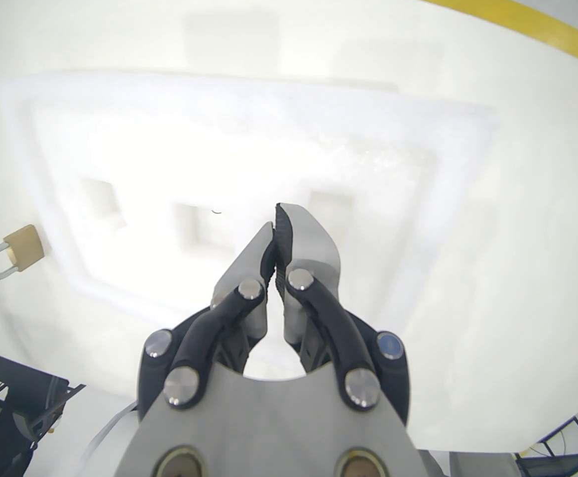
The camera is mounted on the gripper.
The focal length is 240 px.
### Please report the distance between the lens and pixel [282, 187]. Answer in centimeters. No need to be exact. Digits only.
17

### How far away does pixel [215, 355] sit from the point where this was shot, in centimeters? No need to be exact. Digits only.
7

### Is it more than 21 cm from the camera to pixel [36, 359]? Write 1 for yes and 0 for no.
1

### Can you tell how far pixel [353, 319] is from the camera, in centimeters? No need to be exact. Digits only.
8

